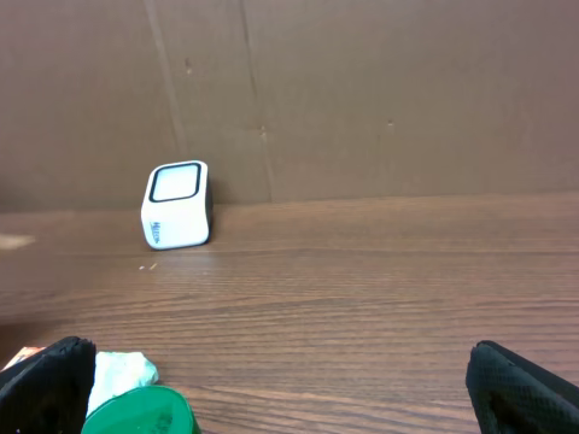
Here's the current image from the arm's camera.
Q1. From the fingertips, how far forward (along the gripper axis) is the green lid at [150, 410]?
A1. Around 2.9 in to go.

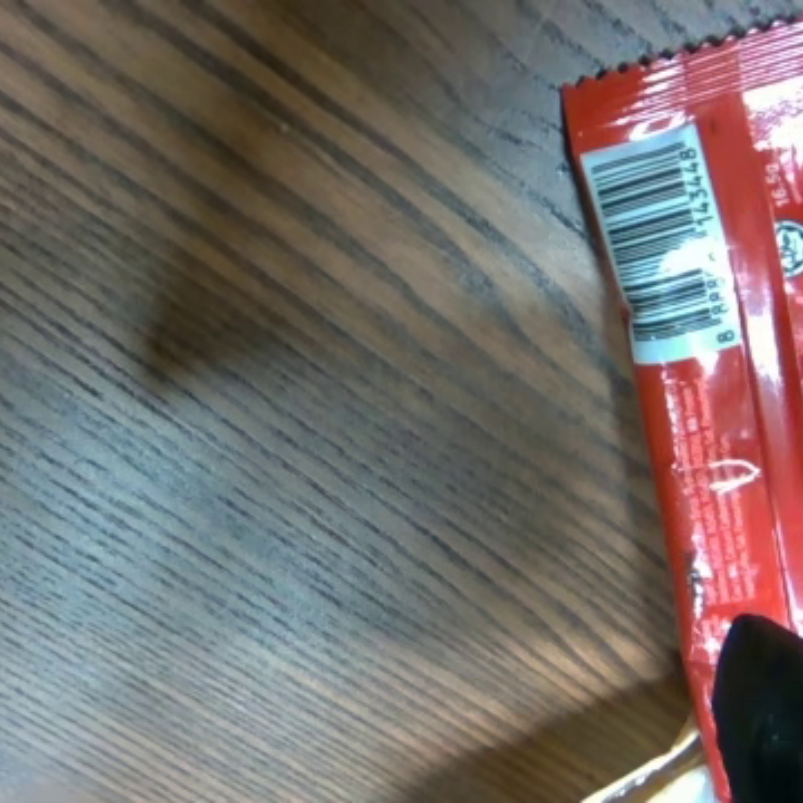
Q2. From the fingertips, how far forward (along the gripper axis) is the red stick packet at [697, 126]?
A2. Around 1.5 in to go.

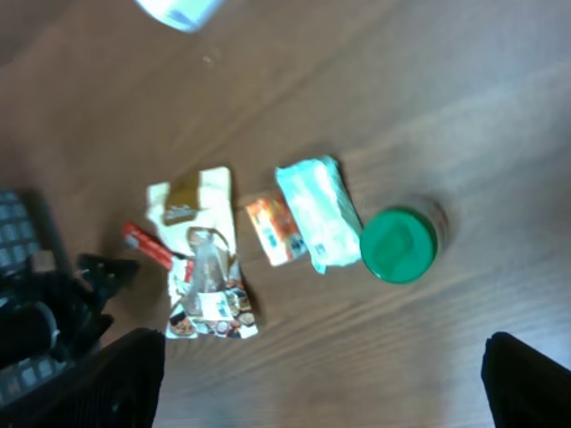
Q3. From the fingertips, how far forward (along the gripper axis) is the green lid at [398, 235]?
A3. Around 9.1 in to go.

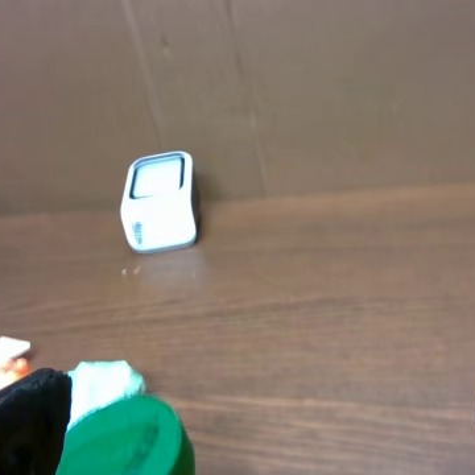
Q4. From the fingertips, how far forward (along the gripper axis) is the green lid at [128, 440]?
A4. Around 2.8 in to go.

